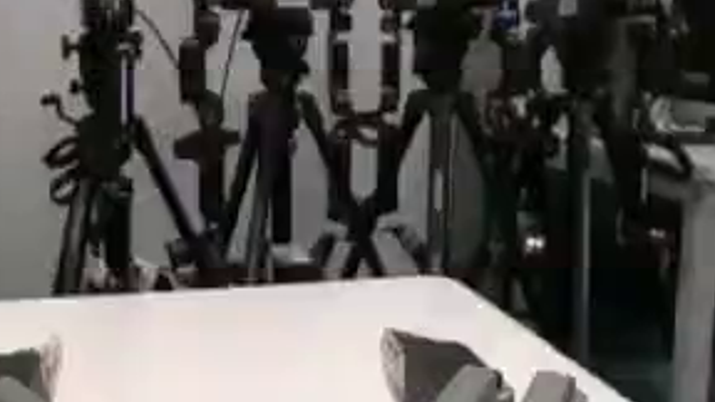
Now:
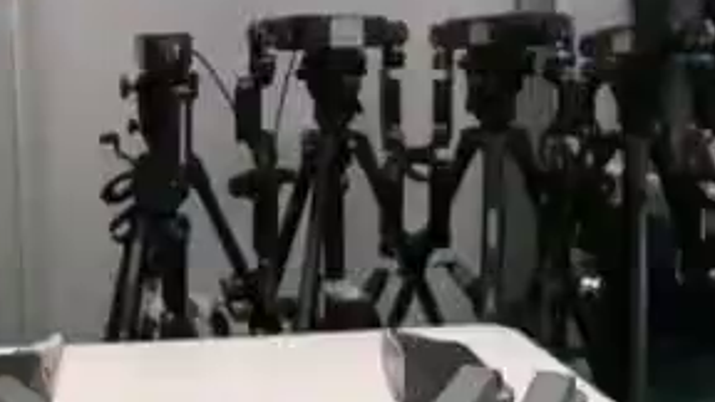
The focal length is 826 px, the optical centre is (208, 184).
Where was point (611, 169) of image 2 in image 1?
[557, 132]
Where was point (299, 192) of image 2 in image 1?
[245, 155]
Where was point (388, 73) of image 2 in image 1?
[335, 36]
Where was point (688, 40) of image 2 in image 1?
[631, 2]
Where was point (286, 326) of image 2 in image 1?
[232, 289]
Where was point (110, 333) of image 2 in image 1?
[55, 299]
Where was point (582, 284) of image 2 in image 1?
[526, 245]
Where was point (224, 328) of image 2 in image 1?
[169, 292]
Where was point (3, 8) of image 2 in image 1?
out of view
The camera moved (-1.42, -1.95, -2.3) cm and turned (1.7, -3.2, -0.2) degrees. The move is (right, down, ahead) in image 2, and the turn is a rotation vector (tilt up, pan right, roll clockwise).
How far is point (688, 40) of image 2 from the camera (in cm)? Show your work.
In image 1: (631, 2)
Lens distortion: small
Corrected for the turn = (631, 2) rotated by (-1.7, 3.2, 0.2) degrees = (689, 24)
Parallax in y = 24 − 40 = -16 px
Pixels from centre = 24 − 184 = -160 px
Depth = (focal length × move down − pixels from centre × move ahead) / parallax = (826 × (-1.95) − (-160) × (-2.3)) / (-16) = (-1610.7 − 368) / (-16) = -1978.7 / (-16) = 123.7 cm
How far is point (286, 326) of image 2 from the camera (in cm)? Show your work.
In image 1: (232, 289)
Lens distortion: small
Corrected for the turn = (232, 289) rotated by (-1.7, 3.2, 0.2) degrees = (278, 315)
Parallax in y = 315 − 326 = -11 px
Pixels from centre = 315 − 184 = 131 px
Depth = (focal length × move down − pixels from centre × move ahead) / parallax = (826 × (-1.95) − 131 × (-2.3)) / (-11) = (-1610.7 − (-301.3)) / (-11) = -1309.4 / (-11) = 119.0 cm
